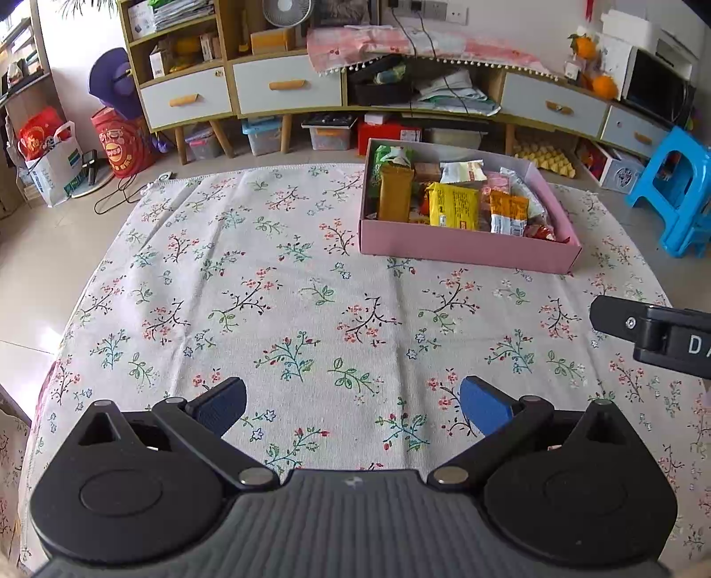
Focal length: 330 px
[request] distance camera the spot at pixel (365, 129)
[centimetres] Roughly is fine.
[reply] 103 cm
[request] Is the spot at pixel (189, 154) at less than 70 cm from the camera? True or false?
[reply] false
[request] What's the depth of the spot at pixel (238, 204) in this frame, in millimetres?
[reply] 400 mm
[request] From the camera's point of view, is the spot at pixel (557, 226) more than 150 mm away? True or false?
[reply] true
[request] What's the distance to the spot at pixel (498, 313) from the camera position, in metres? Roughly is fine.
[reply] 0.30 m
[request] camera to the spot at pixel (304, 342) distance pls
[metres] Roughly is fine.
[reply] 0.28 m
